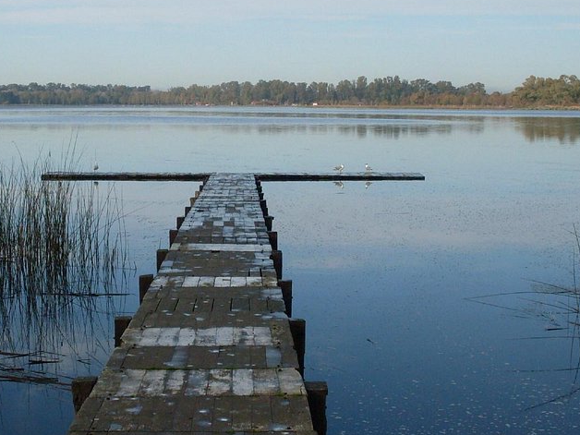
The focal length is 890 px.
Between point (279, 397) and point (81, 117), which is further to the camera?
point (81, 117)

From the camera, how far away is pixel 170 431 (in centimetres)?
315

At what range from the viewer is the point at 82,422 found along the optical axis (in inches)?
126

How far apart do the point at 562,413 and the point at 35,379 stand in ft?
10.8

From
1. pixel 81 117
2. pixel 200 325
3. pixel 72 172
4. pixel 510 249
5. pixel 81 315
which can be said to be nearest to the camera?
pixel 200 325

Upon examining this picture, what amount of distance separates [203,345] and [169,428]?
3.53 feet

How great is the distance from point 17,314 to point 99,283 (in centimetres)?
126

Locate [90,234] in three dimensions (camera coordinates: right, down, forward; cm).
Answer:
(-218, 18, 951)

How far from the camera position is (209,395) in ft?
11.6

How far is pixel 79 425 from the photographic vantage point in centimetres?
318

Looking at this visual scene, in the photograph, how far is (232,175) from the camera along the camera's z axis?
14.4m

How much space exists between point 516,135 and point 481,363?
27.4 metres

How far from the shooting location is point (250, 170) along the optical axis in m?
17.7

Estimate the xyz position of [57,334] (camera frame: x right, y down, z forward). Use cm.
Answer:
(-181, 92, 681)

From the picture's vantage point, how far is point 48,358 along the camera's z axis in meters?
6.24

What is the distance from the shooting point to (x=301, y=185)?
16.7 meters

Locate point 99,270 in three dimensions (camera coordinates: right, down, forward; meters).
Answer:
(-1.93, 0.54, 8.87)

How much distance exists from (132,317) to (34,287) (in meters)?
3.65

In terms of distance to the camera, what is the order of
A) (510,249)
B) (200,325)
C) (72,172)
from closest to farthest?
1. (200,325)
2. (510,249)
3. (72,172)

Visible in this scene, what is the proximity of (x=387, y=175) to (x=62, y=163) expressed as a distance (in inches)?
267

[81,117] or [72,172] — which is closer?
[72,172]

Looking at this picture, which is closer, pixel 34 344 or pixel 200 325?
pixel 200 325

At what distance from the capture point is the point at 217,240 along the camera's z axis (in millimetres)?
7401
